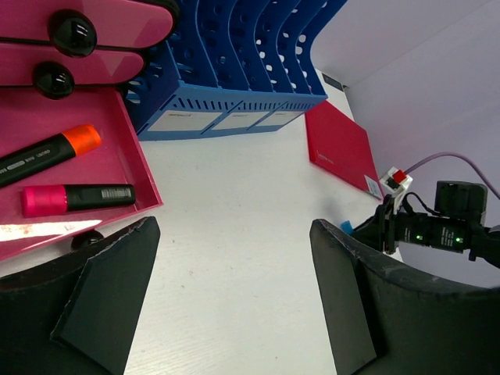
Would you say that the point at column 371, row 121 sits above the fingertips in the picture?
yes
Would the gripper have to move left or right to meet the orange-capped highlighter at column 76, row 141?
left
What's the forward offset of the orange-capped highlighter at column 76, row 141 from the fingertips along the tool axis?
6.1 inches
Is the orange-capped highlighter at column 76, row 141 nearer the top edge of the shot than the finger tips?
yes
